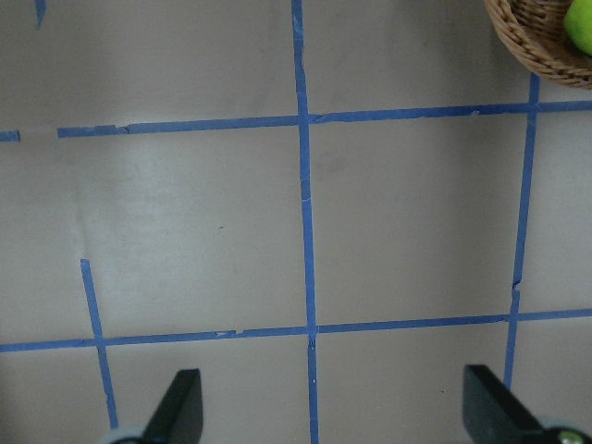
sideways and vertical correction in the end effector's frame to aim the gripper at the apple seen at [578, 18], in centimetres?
Shift 22.5 cm right and 20.7 cm up.
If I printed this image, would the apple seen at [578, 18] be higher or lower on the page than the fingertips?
The apple seen at [578, 18] is higher in the image.
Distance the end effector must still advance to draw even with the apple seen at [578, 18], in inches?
8.9 in forward.
